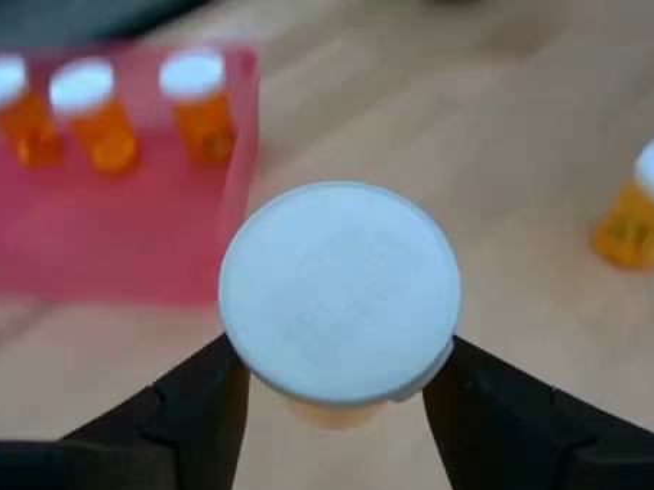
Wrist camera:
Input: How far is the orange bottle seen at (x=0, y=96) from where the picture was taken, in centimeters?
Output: Around 32.3 centimeters.
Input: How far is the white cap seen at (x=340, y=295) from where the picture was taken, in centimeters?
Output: Around 7.9 centimeters.
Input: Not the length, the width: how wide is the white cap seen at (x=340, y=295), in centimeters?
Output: My estimate is 4.0 centimeters.
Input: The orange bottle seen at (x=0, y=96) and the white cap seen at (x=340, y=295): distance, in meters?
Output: My estimate is 0.341 meters.
